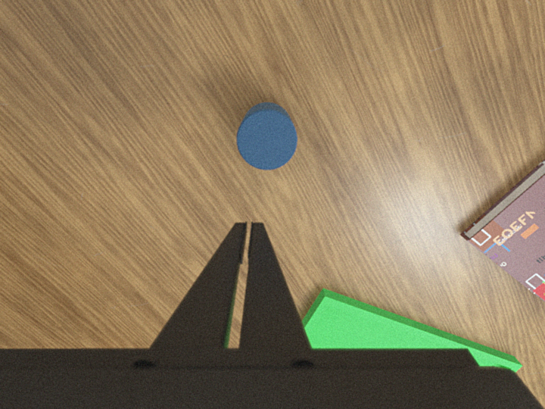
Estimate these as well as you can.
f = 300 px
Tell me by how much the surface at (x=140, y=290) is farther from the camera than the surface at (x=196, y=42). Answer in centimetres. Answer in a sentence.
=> Relative to the camera, the surface at (x=140, y=290) is deeper than the surface at (x=196, y=42) by 7.3 cm.
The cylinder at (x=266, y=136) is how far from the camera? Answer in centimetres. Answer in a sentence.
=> Looking through the camera, the cylinder at (x=266, y=136) is about 15.8 cm away.
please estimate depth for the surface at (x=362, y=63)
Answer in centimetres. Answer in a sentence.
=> The z-distance from the camera to the surface at (x=362, y=63) is 17.8 cm.
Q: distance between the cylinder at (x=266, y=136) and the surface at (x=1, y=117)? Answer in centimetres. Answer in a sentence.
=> Measured in 3D, the distance from the cylinder at (x=266, y=136) to the surface at (x=1, y=117) is 17.2 cm.
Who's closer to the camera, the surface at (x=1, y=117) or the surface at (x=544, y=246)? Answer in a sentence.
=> Of the two, the surface at (x=1, y=117) and the surface at (x=544, y=246), the one nearest the camera is the surface at (x=1, y=117).
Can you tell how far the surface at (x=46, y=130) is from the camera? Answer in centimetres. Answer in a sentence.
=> The camera is separated from the surface at (x=46, y=130) by 19.2 cm.
